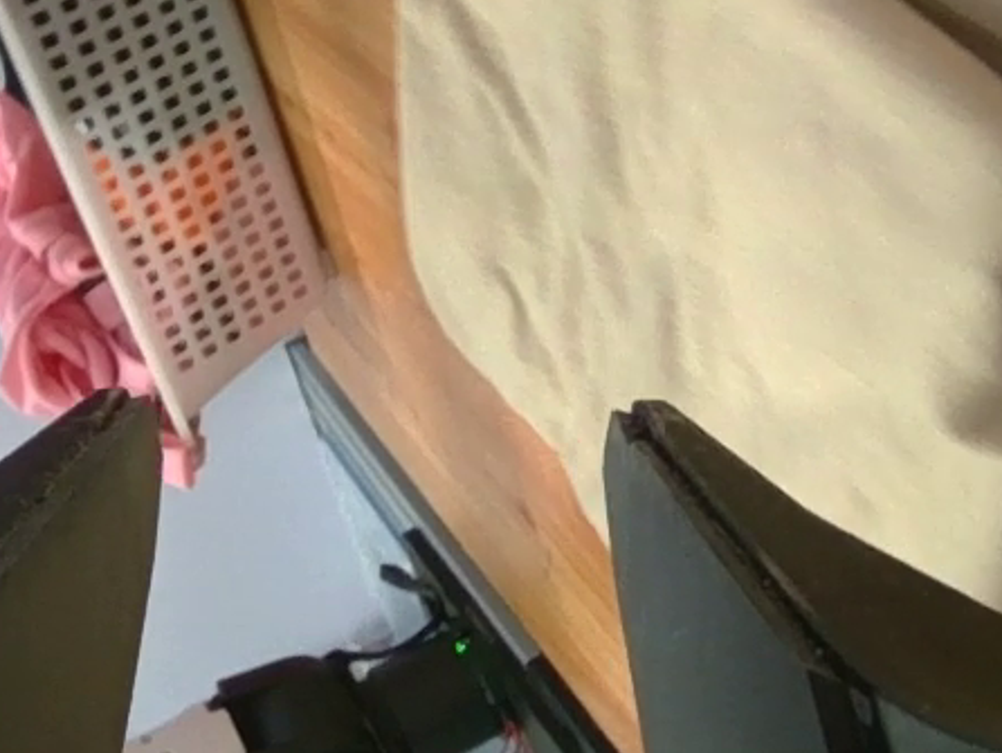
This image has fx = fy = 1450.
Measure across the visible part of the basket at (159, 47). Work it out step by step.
True size ≈ 10.4 cm
Endpoints: (32, 102), (239, 13)
Size in the image = √((239 − 32)² + (102 − 13)²) = 225 px
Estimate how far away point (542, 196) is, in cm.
34.6
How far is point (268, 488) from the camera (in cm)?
106.9
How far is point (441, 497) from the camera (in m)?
0.759
